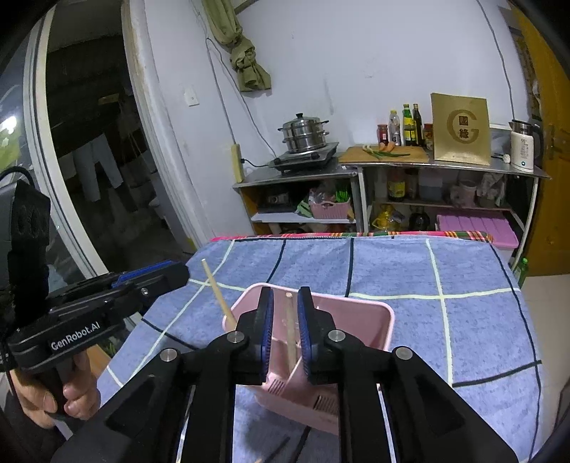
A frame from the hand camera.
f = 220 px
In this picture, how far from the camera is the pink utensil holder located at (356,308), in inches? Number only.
7.0

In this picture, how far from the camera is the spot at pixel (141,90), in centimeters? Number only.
77.5

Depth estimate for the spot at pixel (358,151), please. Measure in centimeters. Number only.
105.4

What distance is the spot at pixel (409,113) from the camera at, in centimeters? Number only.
97.3

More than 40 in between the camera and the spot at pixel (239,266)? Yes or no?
no

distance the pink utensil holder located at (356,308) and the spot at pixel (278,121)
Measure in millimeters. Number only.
1557

